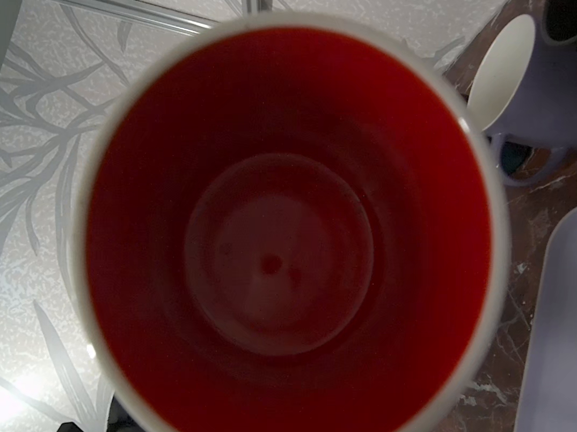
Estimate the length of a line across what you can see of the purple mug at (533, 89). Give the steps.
True size ≈ 11.2 cm
Opposite edges: (500, 32), (569, 150)
Apparent size = √((569 - 500)² + (150 - 32)²) = 137 px
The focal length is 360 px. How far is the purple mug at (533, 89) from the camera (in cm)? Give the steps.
Depth = focal length · true size / apparent size = 360 · 11.2 / 137 = 29.4 cm
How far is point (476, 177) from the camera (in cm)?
6.9
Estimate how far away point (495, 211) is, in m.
0.07
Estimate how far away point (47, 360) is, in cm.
76.6
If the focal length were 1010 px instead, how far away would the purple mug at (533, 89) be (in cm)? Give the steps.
Depth = focal length · true size / apparent size = 1010 · 11.2 / 137 = 82.6 cm
